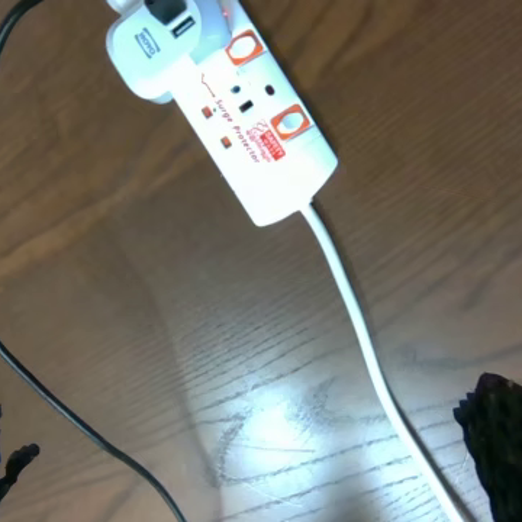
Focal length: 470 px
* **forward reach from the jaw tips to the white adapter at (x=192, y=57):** 21.4 cm
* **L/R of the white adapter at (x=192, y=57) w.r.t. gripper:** left
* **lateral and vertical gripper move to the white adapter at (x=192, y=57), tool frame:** 1.4 cm to the left / 6.5 cm up
